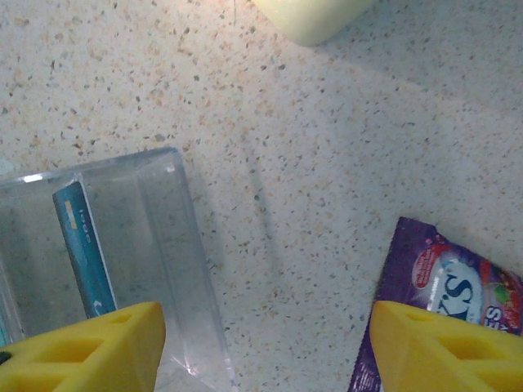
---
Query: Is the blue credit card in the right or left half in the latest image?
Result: left
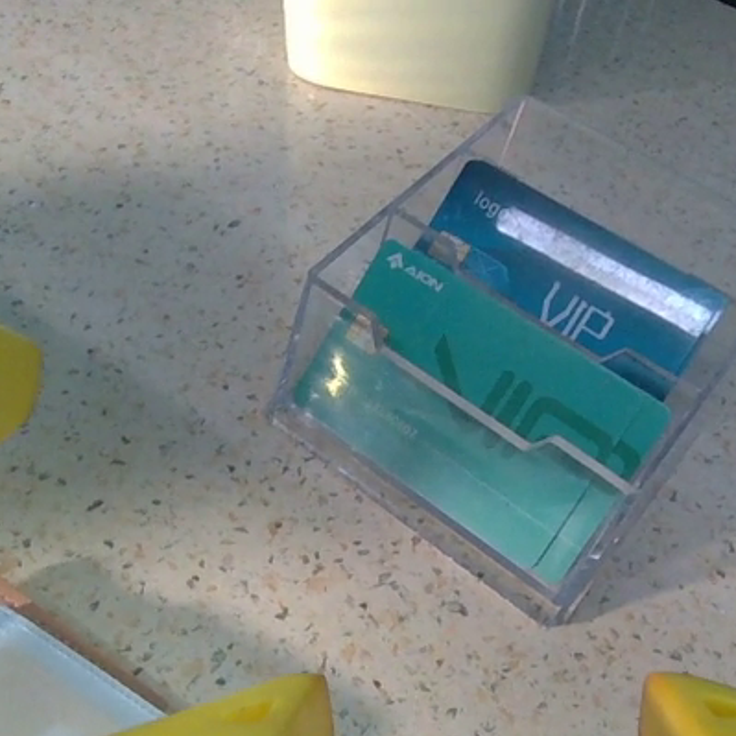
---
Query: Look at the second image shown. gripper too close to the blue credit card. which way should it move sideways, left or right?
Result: left
